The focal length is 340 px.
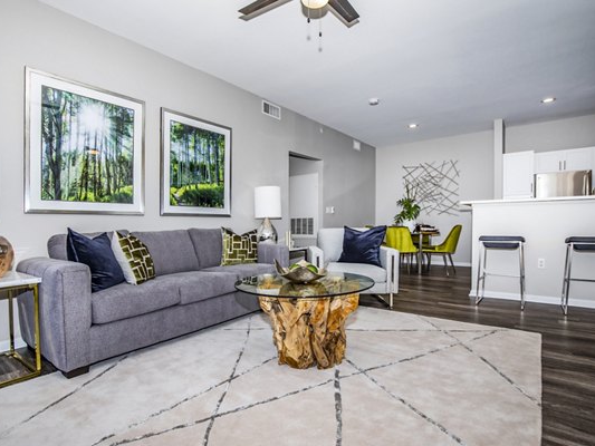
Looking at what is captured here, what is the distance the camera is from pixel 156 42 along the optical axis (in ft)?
10.8

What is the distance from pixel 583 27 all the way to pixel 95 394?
4.92 meters

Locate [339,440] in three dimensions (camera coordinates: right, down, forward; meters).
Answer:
(0.18, 0.92, 1.43)

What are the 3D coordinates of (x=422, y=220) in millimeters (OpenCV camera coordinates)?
(2760, -63, 7567)

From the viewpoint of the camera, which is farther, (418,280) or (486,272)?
(418,280)

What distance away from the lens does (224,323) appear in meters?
3.04

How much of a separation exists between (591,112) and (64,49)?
7.46 m

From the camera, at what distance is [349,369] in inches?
83.9

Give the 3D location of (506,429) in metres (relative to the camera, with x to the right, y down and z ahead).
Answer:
(0.93, 0.93, 1.54)

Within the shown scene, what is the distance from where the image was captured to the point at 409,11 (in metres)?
2.93

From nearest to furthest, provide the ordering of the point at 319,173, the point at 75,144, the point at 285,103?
the point at 75,144 < the point at 285,103 < the point at 319,173

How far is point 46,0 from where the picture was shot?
2.59m

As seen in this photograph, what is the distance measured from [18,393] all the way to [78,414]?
521mm

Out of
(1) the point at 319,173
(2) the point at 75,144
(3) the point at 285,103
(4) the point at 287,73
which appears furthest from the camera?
(1) the point at 319,173

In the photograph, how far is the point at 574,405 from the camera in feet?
5.80

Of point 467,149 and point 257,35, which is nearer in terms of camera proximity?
point 257,35

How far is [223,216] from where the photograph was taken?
4179 mm

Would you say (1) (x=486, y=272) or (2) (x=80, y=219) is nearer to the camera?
(2) (x=80, y=219)

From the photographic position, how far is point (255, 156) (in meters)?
4.67

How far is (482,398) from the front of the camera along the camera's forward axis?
5.93 ft

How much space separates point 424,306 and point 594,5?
3.07 m

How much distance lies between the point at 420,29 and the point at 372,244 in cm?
220

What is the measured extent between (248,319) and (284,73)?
288cm
